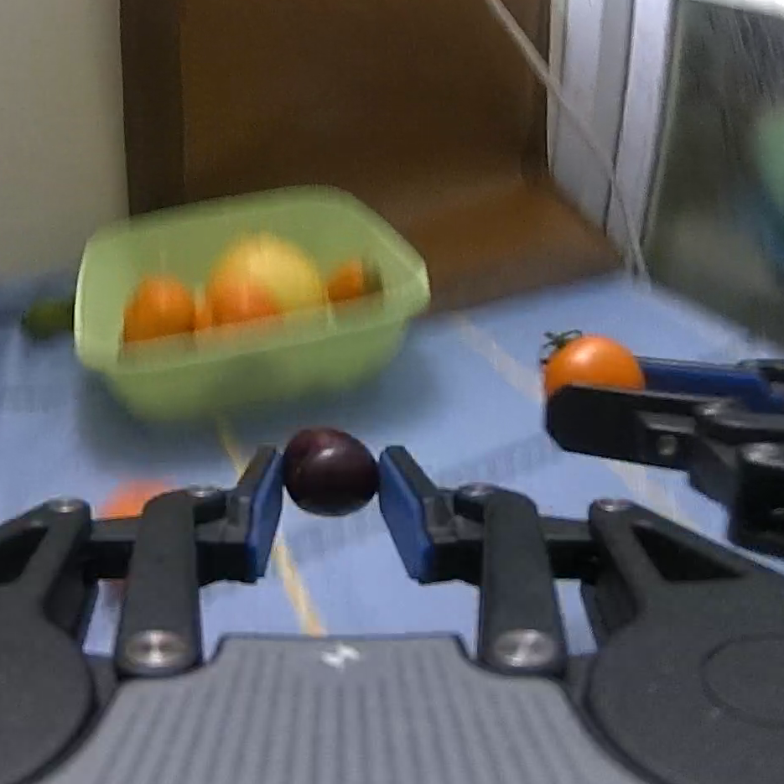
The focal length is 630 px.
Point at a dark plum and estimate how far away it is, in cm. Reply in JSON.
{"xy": [331, 471], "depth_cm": 14.3}
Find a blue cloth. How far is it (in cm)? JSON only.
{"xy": [448, 610], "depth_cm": 20.3}
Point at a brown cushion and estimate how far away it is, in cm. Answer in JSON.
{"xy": [342, 77], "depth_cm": 42.8}
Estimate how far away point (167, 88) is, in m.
0.378
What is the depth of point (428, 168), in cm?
50.2
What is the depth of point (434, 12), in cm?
43.7
